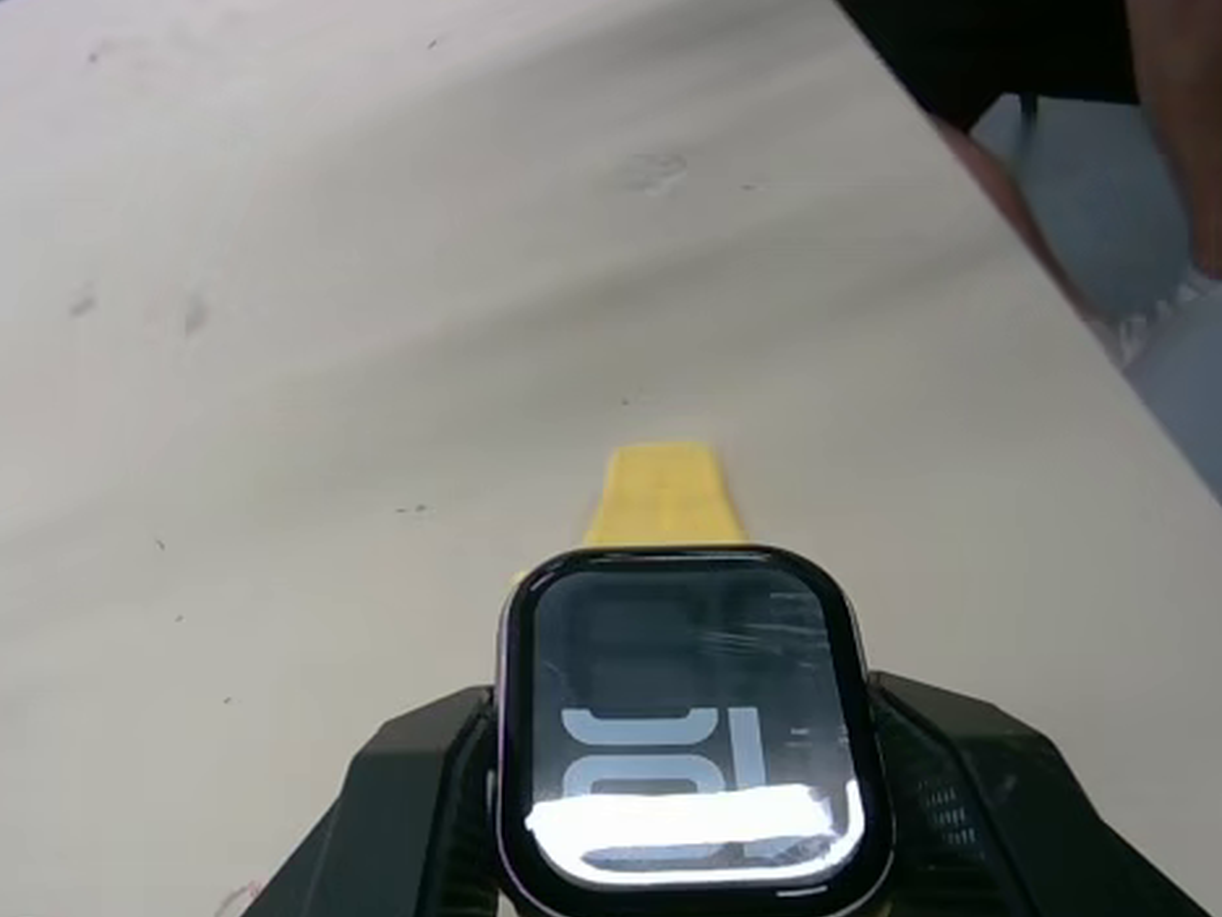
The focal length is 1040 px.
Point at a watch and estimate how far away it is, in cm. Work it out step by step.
Pixel: (693, 790)
Edges: (497, 843), (891, 843)
Size in pixels = 891 - 497 = 394 px
Actual size ≈ 3.2 cm
Distance = focal length · actual size / size in pixels = 1040 · 3.2 / 394 = 8.4 cm
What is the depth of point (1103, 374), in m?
0.221
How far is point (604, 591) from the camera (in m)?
0.100
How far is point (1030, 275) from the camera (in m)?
0.251
